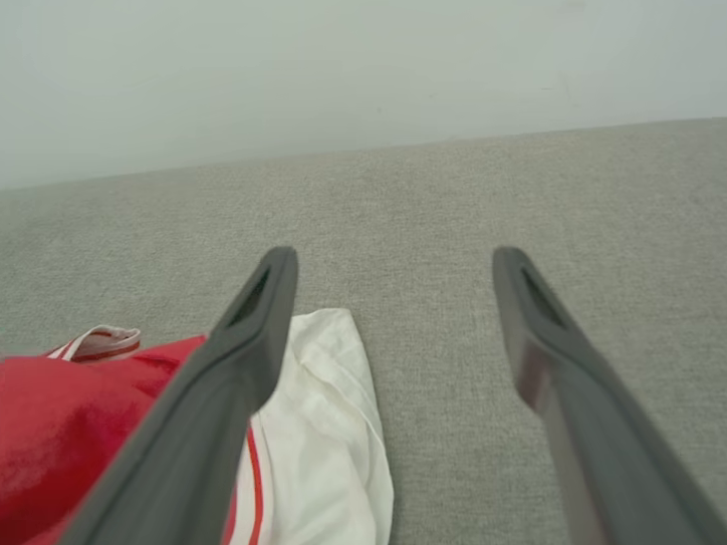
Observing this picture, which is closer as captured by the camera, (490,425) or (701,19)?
(490,425)

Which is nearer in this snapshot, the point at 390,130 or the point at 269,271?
the point at 269,271

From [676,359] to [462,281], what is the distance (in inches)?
4.69

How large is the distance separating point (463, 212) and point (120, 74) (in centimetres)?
51.8

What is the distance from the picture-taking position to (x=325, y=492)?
218 mm

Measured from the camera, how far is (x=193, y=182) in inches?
18.61

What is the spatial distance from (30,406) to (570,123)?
0.611 metres

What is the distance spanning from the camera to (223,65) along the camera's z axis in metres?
0.601

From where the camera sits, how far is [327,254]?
1.109ft

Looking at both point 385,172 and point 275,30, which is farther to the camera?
point 275,30

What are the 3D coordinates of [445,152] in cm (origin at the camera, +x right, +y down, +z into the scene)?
(7.5, -11.2, 44.3)

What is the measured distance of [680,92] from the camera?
55.5 cm

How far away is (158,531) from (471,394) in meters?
0.202

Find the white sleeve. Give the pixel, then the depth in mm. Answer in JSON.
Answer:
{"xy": [321, 439], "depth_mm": 233}

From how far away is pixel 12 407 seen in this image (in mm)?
205

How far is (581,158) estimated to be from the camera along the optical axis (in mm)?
388

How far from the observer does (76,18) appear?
582mm

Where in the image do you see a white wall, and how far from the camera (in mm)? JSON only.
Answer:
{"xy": [350, 9], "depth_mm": 539}

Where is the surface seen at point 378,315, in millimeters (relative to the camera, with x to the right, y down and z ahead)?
(9, 25, 290)
